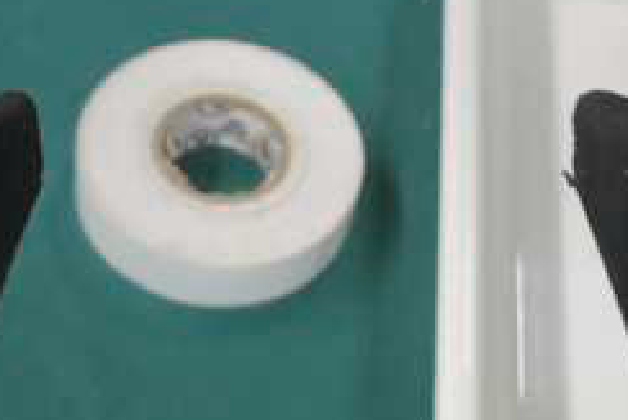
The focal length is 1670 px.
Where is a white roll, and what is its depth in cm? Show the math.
Position in the image: (212, 251)
Opposite edges: (75, 173), (361, 173)
Size in pixels = 361 − 75 = 286 px
True size ≈ 7.4 cm
Distance = focal length × true size / size in pixels = 1670 × 7.4 / 286 = 43.2 cm
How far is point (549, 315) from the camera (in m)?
0.439
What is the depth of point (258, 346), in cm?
42.1
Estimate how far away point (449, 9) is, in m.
0.456
